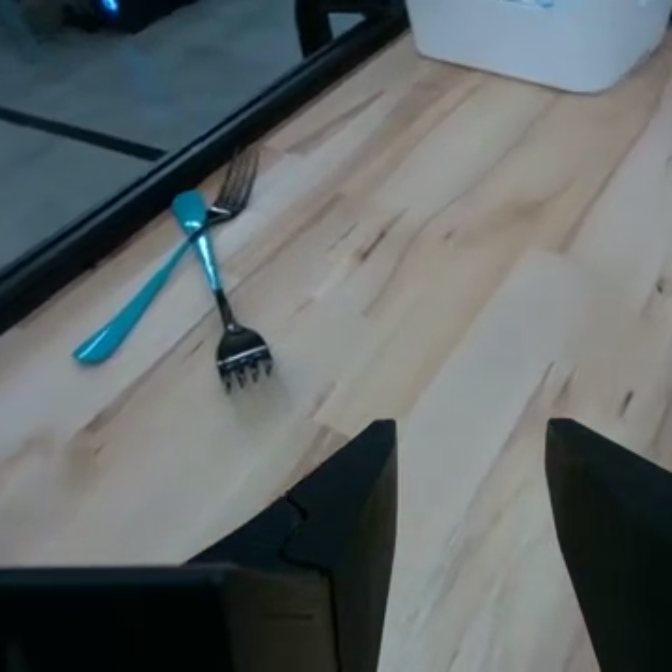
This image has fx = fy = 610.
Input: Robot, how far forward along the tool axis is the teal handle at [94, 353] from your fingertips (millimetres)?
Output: Approx. 193 mm
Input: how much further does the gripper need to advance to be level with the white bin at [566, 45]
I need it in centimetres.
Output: Approx. 37.0 cm
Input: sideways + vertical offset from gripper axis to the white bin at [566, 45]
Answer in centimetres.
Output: Right 9.3 cm; up 10.7 cm
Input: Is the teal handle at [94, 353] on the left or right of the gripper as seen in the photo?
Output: Left
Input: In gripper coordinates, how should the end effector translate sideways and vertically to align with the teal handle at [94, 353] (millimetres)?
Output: Left 178 mm; down 56 mm
